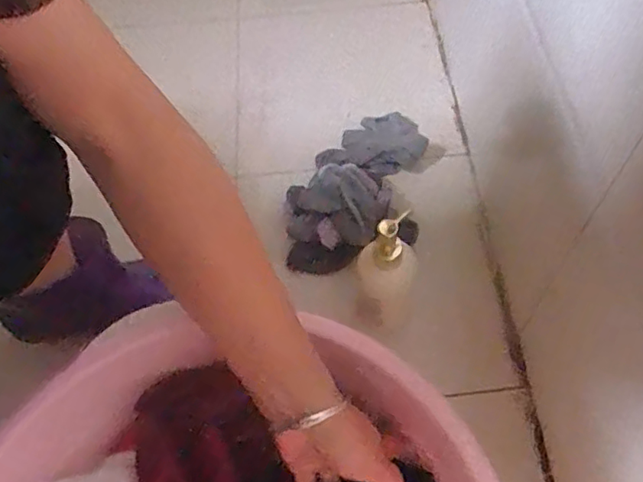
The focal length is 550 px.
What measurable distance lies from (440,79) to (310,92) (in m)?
0.18

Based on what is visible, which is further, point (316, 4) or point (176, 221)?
point (316, 4)

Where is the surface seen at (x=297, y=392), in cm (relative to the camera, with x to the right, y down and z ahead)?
(-1.6, 10.2, 37.6)

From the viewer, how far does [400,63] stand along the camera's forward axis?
79.7 centimetres

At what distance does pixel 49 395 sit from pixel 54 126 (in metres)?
0.23

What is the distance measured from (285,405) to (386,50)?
0.60 m

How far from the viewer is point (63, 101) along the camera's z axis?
0.998 ft

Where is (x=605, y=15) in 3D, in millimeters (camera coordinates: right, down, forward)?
(329, -261, 605)

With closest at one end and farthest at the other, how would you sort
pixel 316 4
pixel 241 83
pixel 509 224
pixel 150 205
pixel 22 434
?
pixel 150 205, pixel 22 434, pixel 509 224, pixel 241 83, pixel 316 4

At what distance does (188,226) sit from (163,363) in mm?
176

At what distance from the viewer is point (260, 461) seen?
44.7 cm

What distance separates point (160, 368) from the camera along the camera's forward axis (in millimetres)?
476

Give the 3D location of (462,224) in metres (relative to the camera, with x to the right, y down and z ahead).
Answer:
(0.170, -0.020, 0.649)

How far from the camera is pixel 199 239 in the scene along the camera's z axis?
1.155 ft

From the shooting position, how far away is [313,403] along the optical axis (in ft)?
1.24

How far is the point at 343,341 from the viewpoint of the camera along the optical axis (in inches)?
16.90

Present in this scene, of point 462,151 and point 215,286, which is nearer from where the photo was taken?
point 215,286

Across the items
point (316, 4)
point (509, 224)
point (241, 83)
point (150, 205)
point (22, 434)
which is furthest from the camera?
point (316, 4)

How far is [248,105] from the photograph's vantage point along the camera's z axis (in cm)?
75.4

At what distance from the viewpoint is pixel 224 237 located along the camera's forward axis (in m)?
0.35

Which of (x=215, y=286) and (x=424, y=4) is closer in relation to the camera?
(x=215, y=286)

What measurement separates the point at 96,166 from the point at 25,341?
330 mm

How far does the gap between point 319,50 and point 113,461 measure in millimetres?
614
